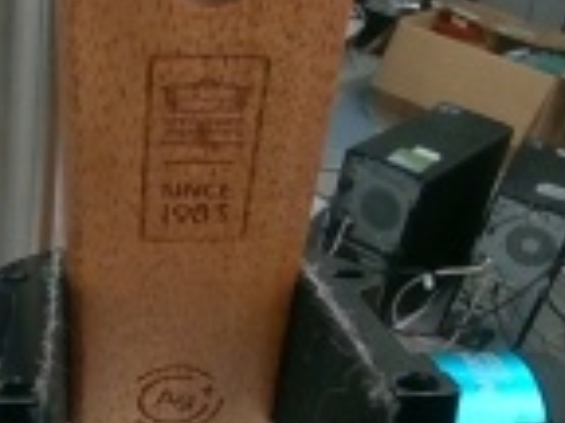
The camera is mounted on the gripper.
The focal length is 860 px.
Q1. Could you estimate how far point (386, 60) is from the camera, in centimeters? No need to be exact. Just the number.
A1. 274

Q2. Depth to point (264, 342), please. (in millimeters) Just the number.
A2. 94

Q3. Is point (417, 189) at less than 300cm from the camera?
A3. yep

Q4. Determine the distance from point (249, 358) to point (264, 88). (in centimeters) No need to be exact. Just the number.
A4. 3

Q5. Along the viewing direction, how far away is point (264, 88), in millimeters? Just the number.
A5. 81

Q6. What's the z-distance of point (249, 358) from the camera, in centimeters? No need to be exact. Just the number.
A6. 9

